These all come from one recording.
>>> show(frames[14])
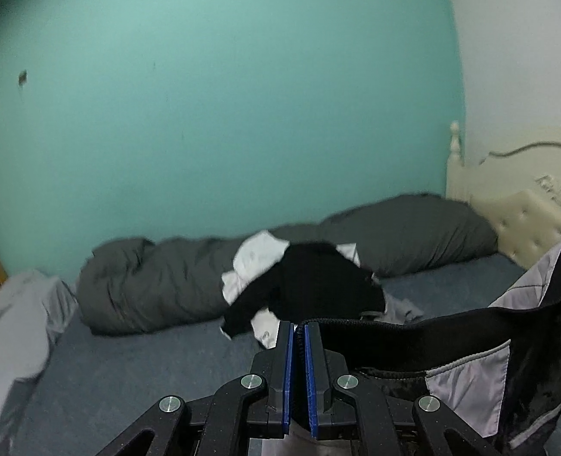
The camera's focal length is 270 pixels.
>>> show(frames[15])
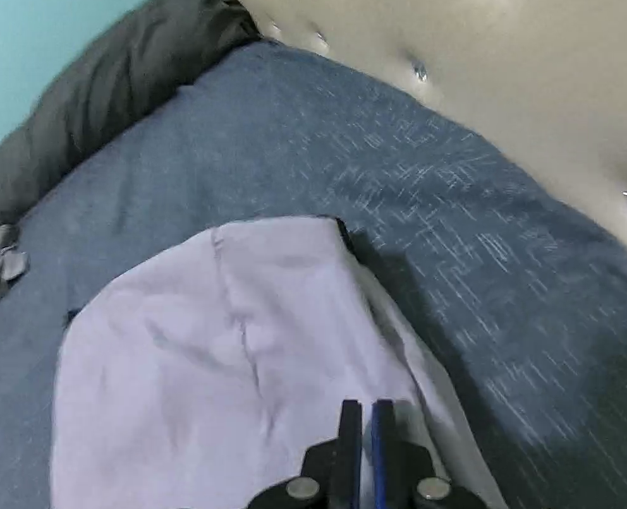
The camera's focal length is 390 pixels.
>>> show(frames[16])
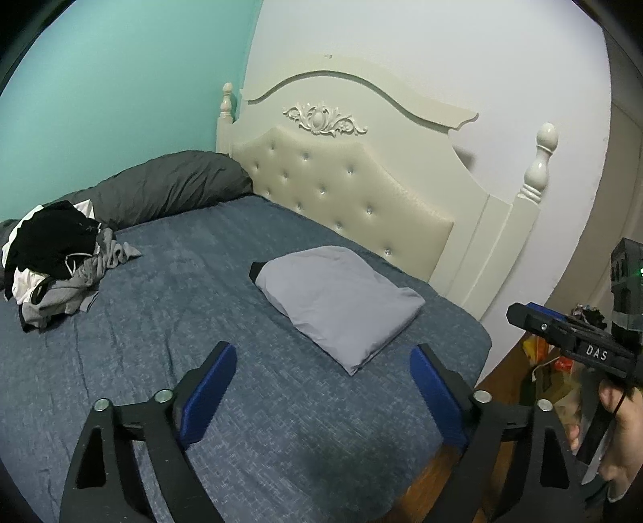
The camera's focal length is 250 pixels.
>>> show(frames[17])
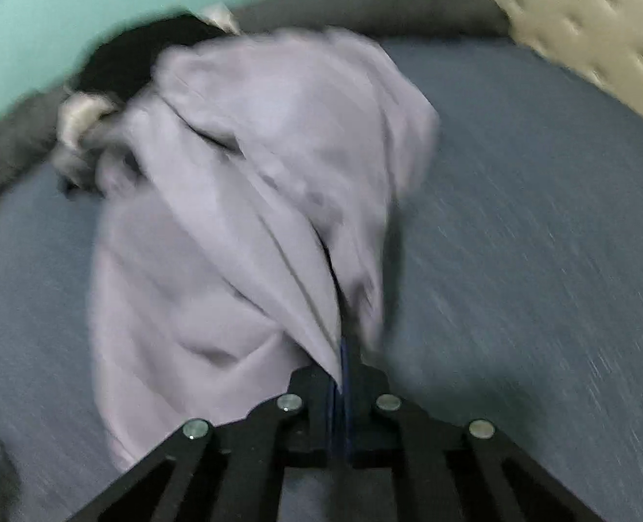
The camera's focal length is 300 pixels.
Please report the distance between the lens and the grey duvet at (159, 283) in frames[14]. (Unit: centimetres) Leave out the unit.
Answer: 79.3
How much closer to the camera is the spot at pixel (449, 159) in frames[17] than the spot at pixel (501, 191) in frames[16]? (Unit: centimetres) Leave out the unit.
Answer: 24.4
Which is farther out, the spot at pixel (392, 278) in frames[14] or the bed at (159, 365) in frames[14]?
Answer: spot at pixel (392, 278) in frames[14]
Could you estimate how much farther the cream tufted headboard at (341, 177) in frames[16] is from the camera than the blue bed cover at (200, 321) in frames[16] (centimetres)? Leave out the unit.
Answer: 26.0
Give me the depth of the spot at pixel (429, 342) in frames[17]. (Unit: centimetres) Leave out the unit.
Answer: 17.7
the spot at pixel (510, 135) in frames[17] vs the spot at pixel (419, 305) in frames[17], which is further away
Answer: spot at pixel (510, 135) in frames[17]
